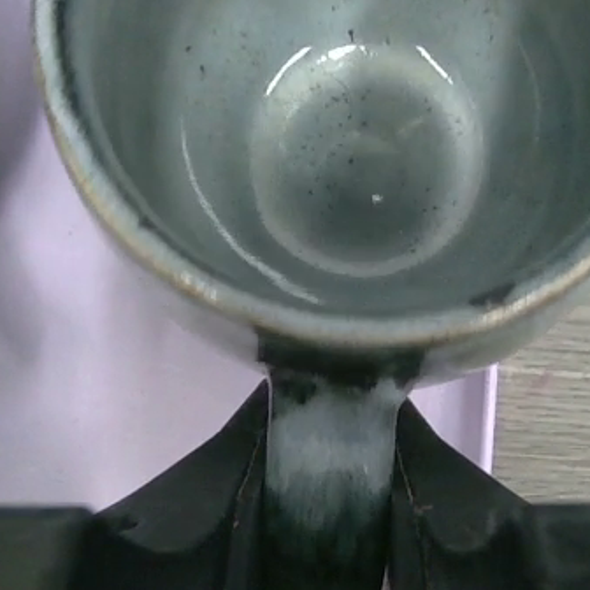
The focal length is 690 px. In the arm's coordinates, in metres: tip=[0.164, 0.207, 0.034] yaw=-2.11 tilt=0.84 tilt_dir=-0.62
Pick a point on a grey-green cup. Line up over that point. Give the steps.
Grey-green cup: pixel (367, 115)
Going straight down, the gripper lands at: (329, 395)
Offset right in the image ≈ 0.006 m
Offset up in the image ≈ 0.056 m
Image right, in the arm's axes = (cos(yaw), sin(yaw)) = (cos(-2.11), sin(-2.11)) = (-0.513, -0.858)
Image up, in the arm's axes = (-sin(yaw), cos(yaw)) = (0.858, -0.513)
Move = offset right * image right + offset up * image up = 0.006 * (-0.513, -0.858) + 0.056 * (0.858, -0.513) = (0.045, -0.034) m
Target = tip + move = (0.164, 0.207) + (0.045, -0.034) = (0.209, 0.173) m
Length of the move = sqrt(0.045^2 + (-0.034)^2) = 0.056 m
Already lined up (within 0.02 m)? 0.056 >= 0.02, so no
